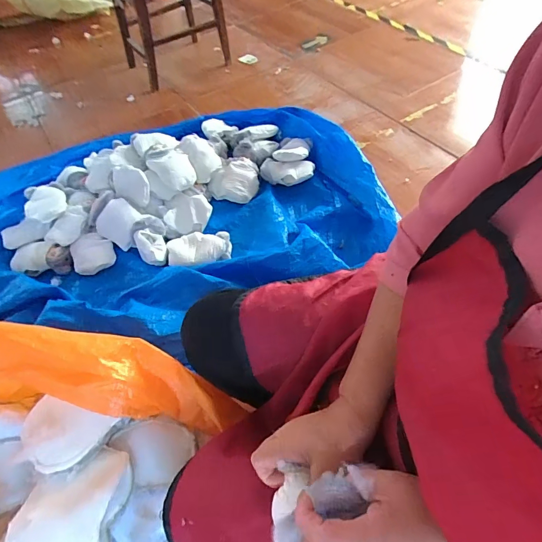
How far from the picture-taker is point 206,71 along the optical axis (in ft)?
5.60

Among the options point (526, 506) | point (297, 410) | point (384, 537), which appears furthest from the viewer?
point (297, 410)

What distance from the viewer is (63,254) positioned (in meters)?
1.06

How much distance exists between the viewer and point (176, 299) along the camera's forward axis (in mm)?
976

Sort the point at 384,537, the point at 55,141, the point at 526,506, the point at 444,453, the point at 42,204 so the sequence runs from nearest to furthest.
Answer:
the point at 526,506, the point at 444,453, the point at 384,537, the point at 42,204, the point at 55,141

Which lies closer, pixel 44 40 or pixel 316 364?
pixel 316 364

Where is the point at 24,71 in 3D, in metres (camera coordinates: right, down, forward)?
(-1.332, -1.078, 1.979)

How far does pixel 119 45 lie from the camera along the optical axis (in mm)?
1831

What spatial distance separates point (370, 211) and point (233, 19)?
57.23 inches

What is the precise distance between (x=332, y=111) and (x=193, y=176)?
663 mm

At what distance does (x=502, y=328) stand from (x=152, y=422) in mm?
556

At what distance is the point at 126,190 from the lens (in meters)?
1.08

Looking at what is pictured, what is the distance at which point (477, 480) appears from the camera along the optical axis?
212 mm

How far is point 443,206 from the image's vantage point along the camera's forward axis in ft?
1.03

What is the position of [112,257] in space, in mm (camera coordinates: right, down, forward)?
(-473, -42, 1095)

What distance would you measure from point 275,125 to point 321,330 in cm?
103.7

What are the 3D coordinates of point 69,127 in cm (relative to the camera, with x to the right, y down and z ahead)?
(-82.3, -58.9, 149.9)

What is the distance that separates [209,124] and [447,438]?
134.6 cm

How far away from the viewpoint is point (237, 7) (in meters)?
1.98

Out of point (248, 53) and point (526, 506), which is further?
point (248, 53)

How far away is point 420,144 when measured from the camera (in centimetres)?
133.9

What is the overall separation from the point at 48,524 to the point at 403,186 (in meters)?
1.22

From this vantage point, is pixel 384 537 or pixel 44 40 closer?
pixel 384 537
